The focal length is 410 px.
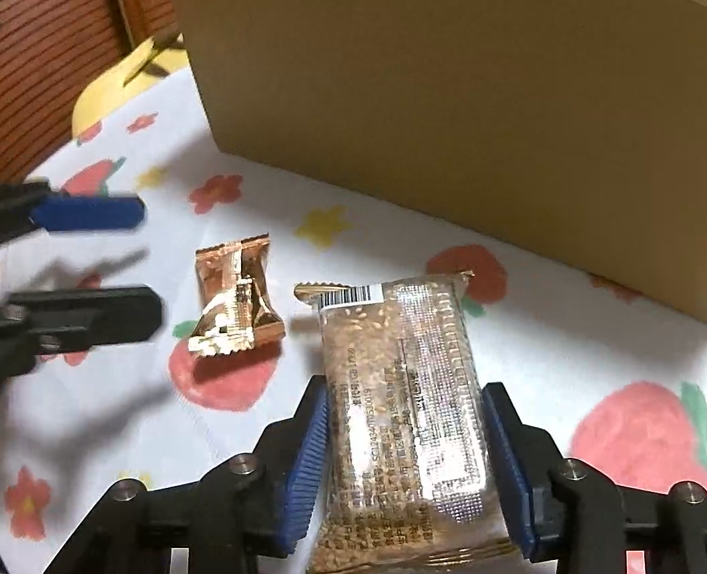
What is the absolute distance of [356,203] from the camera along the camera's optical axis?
203mm

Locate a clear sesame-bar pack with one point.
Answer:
(410,428)

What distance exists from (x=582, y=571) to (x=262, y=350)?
13.3 cm

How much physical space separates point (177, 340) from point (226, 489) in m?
0.109

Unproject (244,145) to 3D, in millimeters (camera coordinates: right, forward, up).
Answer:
(-68, 235, 85)

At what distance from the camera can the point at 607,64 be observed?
0.091m

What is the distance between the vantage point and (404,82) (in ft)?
0.462

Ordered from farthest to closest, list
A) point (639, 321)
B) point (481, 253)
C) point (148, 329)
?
point (481, 253) > point (639, 321) > point (148, 329)

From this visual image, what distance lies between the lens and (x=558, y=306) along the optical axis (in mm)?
150

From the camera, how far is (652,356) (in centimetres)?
12.9

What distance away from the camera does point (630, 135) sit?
10.3 cm

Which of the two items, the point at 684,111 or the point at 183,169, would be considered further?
the point at 183,169

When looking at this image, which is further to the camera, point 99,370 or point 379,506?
point 99,370

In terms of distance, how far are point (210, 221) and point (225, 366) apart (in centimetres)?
9.1

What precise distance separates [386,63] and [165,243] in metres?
0.144

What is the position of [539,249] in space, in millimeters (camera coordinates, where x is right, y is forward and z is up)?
(80, 165, 16)

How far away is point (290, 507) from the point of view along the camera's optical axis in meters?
0.071

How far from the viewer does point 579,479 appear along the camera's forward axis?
0.064 meters
